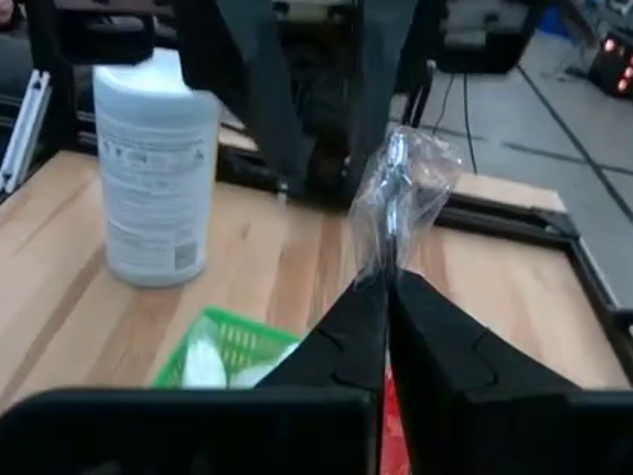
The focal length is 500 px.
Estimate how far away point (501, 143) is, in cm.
331.2
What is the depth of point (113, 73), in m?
0.402
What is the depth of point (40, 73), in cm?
60.3
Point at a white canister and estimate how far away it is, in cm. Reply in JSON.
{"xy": [159, 117], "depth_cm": 40.2}
